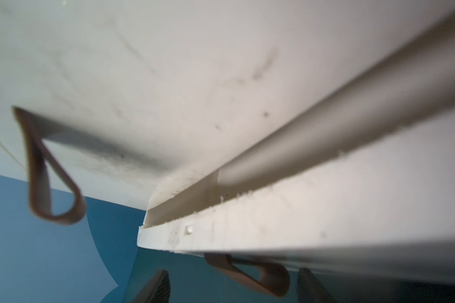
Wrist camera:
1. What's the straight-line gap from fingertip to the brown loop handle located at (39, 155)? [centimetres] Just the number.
8.9
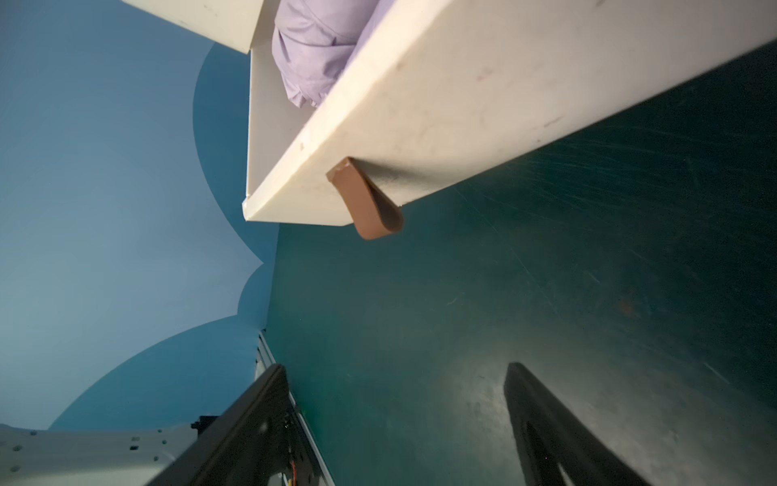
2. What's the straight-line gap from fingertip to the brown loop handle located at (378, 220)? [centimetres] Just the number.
5.7
